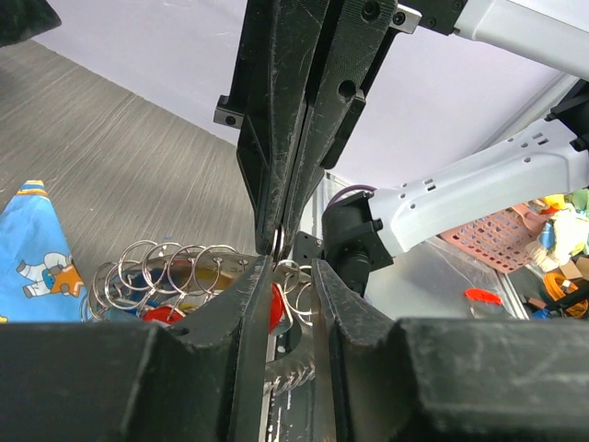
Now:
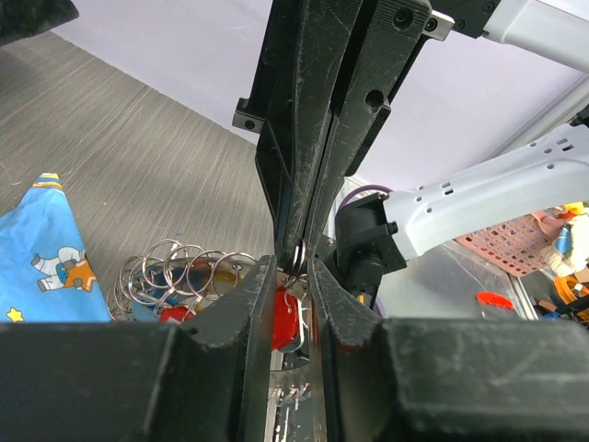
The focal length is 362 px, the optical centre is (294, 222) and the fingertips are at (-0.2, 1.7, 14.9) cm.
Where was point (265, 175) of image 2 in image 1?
[246, 169]
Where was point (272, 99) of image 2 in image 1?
[251, 93]
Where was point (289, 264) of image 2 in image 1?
[269, 250]
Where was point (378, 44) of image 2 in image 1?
[348, 36]
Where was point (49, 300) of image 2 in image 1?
[35, 306]
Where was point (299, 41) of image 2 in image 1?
[273, 35]
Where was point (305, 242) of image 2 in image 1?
[283, 228]
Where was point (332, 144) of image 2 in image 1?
[308, 132]
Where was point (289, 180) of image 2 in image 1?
[267, 169]
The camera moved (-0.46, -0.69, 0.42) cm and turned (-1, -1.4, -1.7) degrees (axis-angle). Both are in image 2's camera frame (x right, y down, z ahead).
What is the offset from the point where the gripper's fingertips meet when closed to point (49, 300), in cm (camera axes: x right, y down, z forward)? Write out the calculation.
Match in image 1: (35, 306)
Lens distortion: small
Without the rotation = (35, 306) rotated by (1, 1.4, 1.7) degrees = (47, 291)
Disparity in y = 291 - 300 = -9 px, too small to triangulate
Depth by eye ≈ 29.9 cm
Right of the camera ≈ -20.6 cm
Down from the camera ≈ 6.5 cm
Offset = (right, down, depth) - fingertips = (-20.6, 6.5, 29.9) - (-0.2, 1.7, 14.9) = (-20.4, 4.8, 15.0) cm
Would closing now pinch that exact spot? no
